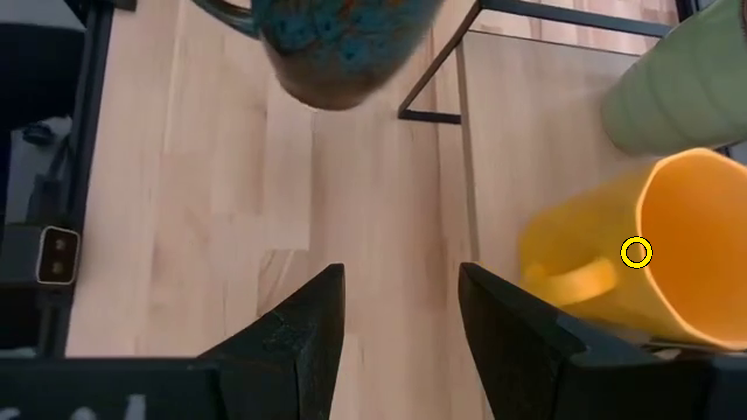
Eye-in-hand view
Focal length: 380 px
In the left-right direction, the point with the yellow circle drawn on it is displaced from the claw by 10.1cm right.
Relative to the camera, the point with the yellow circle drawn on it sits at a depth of 15.9cm.
